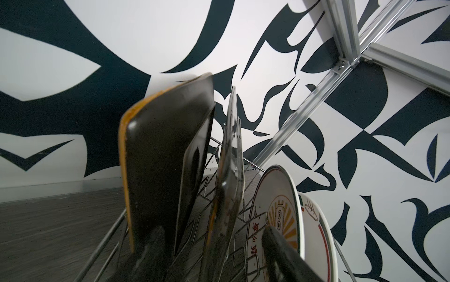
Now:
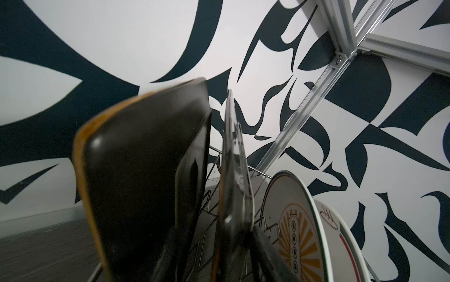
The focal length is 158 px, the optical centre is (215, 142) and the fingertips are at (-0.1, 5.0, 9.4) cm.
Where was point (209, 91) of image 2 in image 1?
[214, 86]
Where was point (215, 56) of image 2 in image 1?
[222, 53]
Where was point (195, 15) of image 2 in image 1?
[207, 13]
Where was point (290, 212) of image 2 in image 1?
[278, 202]
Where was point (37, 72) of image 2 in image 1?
[63, 56]
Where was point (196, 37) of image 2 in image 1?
[207, 34]
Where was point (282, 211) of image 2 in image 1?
[271, 202]
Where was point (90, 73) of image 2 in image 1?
[108, 60]
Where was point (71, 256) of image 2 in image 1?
[82, 221]
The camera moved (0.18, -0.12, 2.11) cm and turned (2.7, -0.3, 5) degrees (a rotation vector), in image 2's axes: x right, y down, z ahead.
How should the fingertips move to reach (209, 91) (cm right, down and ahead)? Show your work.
In image 1: (214, 86)
Lens distortion: small
Without the rotation = (214, 86) rotated by (-2.7, 0.3, -5) degrees = (210, 95)
Shift in y = 95 - 91 = 4 px, too small to triangulate
Depth ≈ 27.2 cm
Right of the camera ≈ -0.9 cm
Down from the camera ≈ -8.3 cm
From the fingertips = (right, down, depth) - fingertips = (-0.9, -8.3, 27.2) - (-0.1, 5.0, 9.4) = (-0.8, -13.3, 17.8) cm
Between the fingers? no
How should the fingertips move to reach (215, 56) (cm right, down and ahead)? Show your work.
In image 1: (222, 53)
Lens distortion: small
Without the rotation = (222, 53) rotated by (-2.7, 0.3, -5) degrees = (215, 62)
Shift in y = 62 - 56 = 6 px, too small to triangulate
Depth ≈ 23.8 cm
Right of the camera ≈ 0.1 cm
Down from the camera ≈ -12.3 cm
From the fingertips = (right, down, depth) - fingertips = (0.1, -12.3, 23.8) - (-0.1, 5.0, 9.4) = (0.2, -17.3, 14.4) cm
Between the fingers? no
